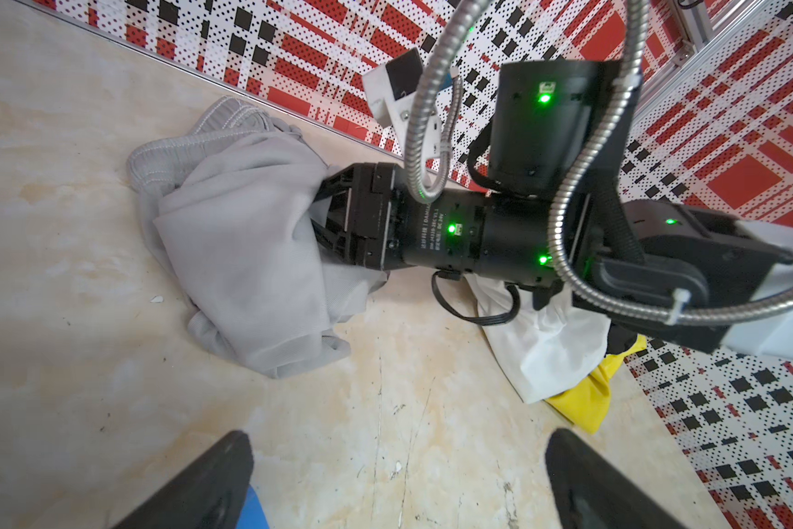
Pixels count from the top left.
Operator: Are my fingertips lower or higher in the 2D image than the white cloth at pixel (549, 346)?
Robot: Lower.
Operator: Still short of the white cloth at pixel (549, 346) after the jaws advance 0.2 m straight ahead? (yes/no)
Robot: Yes.
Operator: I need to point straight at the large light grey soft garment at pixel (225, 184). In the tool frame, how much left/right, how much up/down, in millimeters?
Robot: Left: 115 mm; up: 44 mm.
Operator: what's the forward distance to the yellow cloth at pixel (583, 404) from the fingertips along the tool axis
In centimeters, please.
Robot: Approx. 22.2 cm.
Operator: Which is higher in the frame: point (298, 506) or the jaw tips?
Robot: The jaw tips.
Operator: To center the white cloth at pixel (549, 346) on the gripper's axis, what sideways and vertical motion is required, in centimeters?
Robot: Right: 19.2 cm; down: 16.2 cm.
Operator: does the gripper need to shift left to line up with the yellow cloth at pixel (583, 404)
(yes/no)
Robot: No.
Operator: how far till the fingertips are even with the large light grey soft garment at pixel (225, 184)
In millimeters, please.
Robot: Approx. 153 mm.
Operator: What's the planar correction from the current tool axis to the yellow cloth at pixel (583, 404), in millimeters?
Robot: Right: 244 mm; down: 235 mm.
